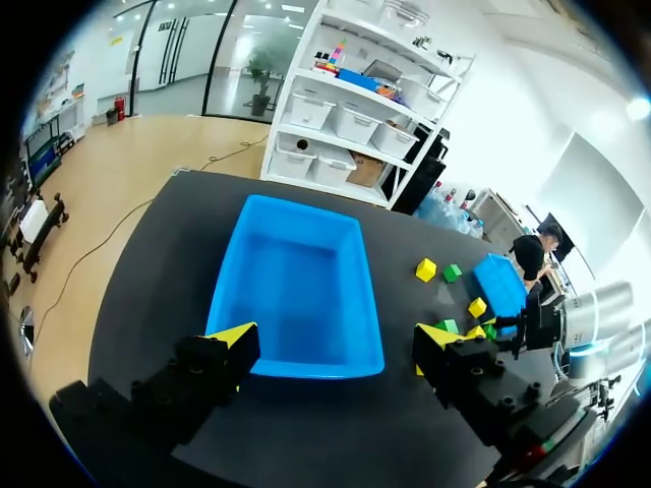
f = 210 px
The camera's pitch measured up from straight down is 47°.
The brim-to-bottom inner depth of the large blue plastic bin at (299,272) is 2.7 inches.
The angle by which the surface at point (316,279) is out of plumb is 90°.
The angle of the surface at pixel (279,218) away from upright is 2°.
